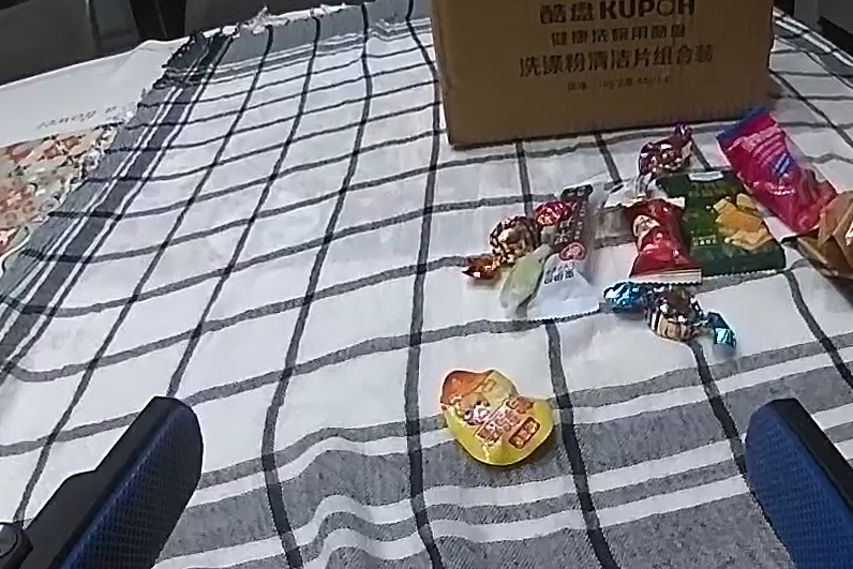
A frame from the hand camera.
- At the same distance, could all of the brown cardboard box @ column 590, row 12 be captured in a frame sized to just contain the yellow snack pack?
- No.
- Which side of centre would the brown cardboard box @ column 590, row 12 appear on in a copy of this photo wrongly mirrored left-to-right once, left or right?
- Left.
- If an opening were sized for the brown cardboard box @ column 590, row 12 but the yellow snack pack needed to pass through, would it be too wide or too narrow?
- Too wide.
